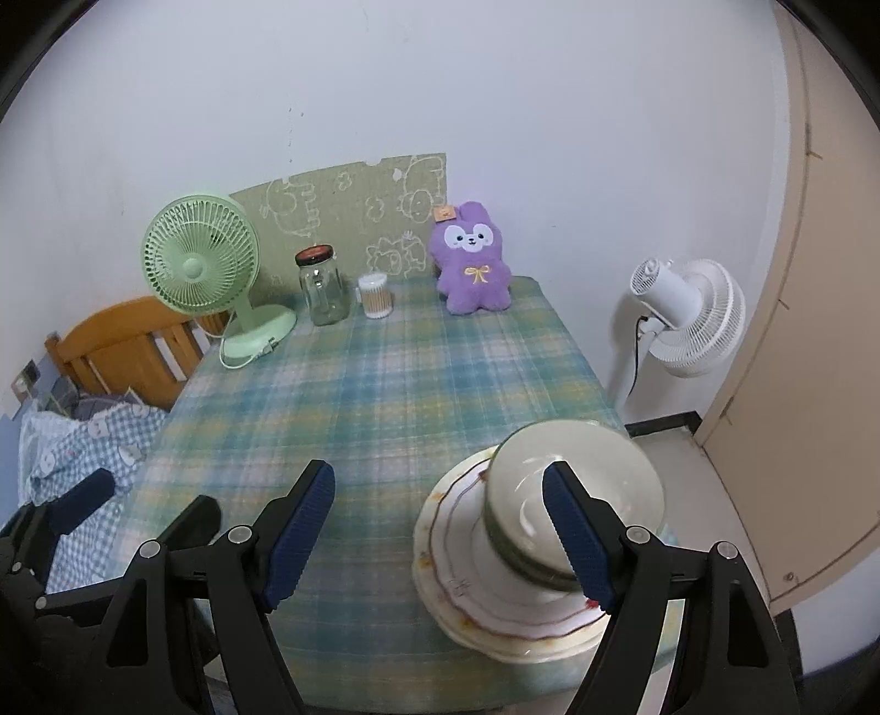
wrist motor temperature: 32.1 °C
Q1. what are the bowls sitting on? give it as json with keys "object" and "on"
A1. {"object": "bowls", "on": "plates"}

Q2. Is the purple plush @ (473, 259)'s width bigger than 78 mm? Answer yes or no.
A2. Yes

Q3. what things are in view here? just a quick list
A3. fans, glass jar, toothpick holder, purple plush toy, bowls, plates, table, wooden chair

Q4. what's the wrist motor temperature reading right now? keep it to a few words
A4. 32.1 °c

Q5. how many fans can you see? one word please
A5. two

